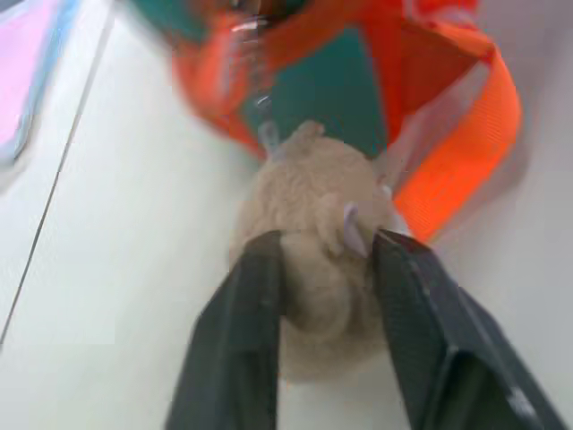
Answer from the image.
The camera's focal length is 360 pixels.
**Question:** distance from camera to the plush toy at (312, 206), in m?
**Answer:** about 0.094 meters

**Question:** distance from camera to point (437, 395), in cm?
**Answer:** about 6.2 centimeters

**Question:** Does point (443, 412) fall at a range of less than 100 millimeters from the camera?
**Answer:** yes

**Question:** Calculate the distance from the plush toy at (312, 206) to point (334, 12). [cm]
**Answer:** about 5.0 centimeters

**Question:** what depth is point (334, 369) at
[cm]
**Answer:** about 9.3 centimeters

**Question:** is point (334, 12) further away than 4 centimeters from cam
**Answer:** yes

